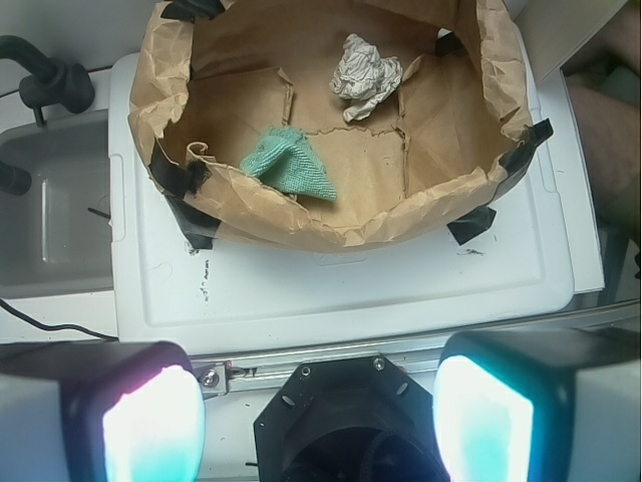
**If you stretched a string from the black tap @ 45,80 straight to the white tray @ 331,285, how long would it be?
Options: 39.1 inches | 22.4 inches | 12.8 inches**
12.8 inches

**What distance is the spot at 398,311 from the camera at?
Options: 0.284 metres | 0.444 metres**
0.284 metres

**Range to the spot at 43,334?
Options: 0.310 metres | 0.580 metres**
0.310 metres

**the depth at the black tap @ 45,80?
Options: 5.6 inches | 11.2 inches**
11.2 inches

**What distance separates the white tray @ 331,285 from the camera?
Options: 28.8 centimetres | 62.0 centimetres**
28.8 centimetres

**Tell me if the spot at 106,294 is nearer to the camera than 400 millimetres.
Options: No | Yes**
Yes

